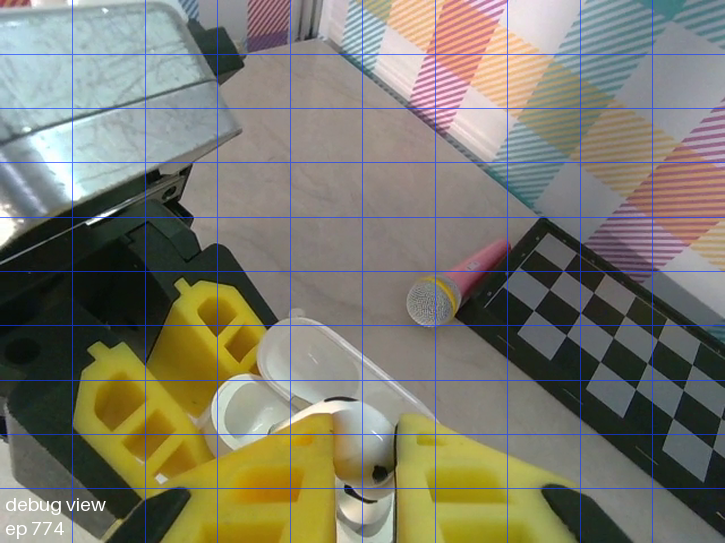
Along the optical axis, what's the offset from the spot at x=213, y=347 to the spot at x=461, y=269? The spot at x=461, y=269 sits 36.2 cm further back.
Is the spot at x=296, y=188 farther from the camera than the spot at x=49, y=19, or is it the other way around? the spot at x=296, y=188
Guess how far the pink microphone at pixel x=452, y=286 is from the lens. 45.0 cm.
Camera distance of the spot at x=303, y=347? Roughly 12.1 cm.
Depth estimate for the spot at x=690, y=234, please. Somewhere near 51.4 cm.
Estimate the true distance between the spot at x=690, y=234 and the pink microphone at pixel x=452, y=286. Around 30.5 cm, point to point.
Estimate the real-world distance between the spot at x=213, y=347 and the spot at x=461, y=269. Around 39.3 cm, point to point.
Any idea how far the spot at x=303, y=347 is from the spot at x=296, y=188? It comes to 45.1 cm.
